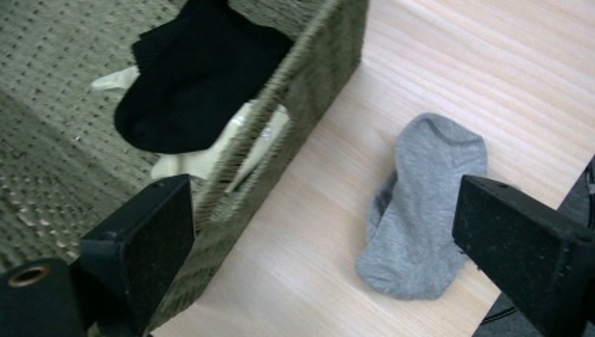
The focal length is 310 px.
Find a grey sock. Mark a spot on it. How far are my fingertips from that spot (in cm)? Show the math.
Where the fingertips would meet: at (321, 186), depth ≈ 11.2 cm
Grey sock: at (423, 205), depth ≈ 21.4 cm
Forward = object depth - fingertip depth = 21.4 - 11.2 = 10.2 cm
Right of the fingertips ≈ 8.0 cm
Down from the fingertips ≈ 2.0 cm
Distance = √(forward² + right² + down²) = √(10.2² + 8.0² + 2.0²) = 13.1 cm
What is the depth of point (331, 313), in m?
0.249
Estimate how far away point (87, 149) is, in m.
0.292
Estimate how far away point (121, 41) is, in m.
0.299
